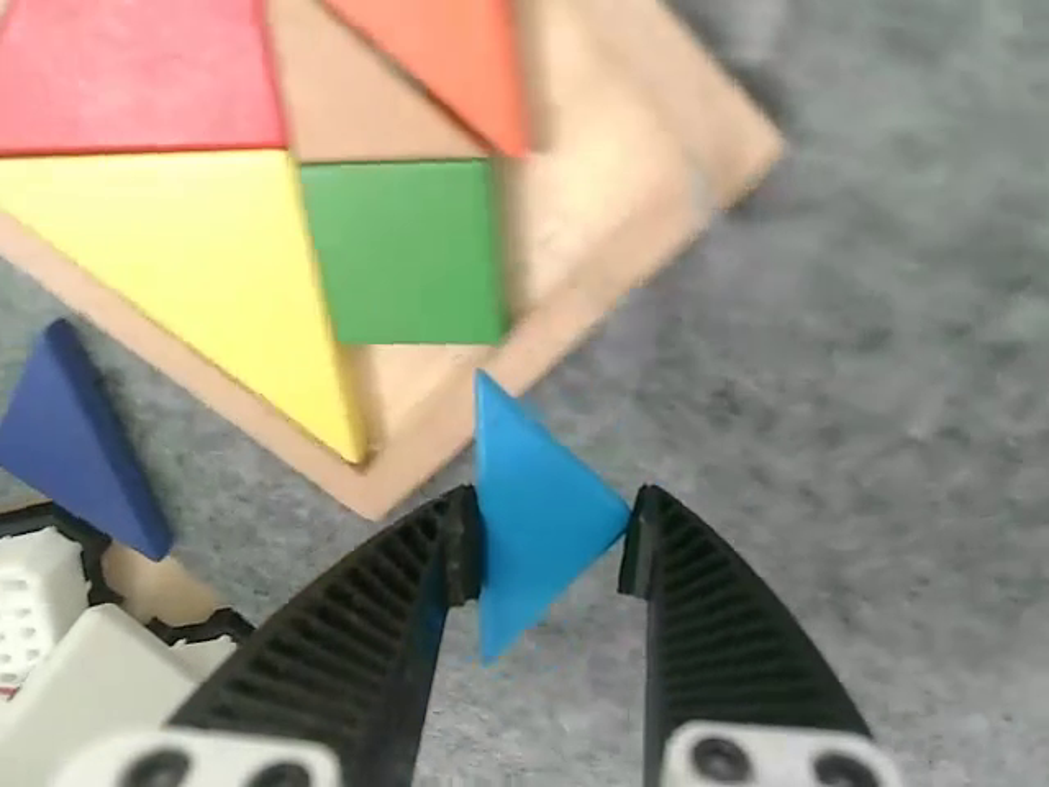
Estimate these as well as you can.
Which direction, right or left, would you tug the square wooden tray at (722, 138) to get it farther from the middle of the image?
right
Does the part of the square wooden tray at (722, 138) fall inside the left half of the frame?
no
